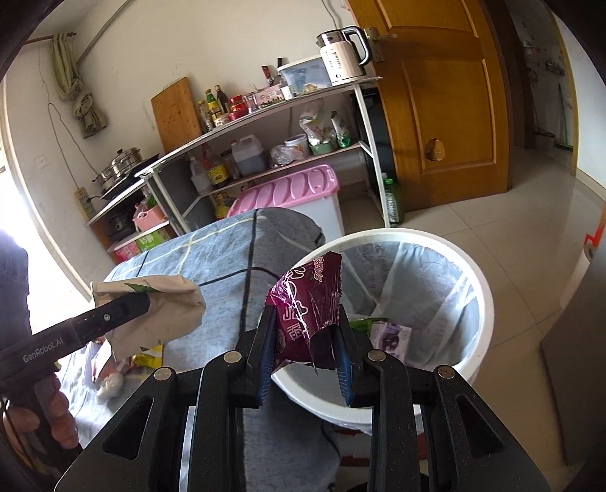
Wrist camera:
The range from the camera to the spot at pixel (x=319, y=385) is 7.7 in.
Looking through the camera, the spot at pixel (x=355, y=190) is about 55.2 in away.
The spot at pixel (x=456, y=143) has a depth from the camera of 35.4 in.
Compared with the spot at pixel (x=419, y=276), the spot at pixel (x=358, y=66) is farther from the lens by 13.4 in.
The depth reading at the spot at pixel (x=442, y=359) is 10.2 in.
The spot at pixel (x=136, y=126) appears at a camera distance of 44.7 in.
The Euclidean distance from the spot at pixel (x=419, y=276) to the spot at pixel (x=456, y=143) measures 41.8 in.
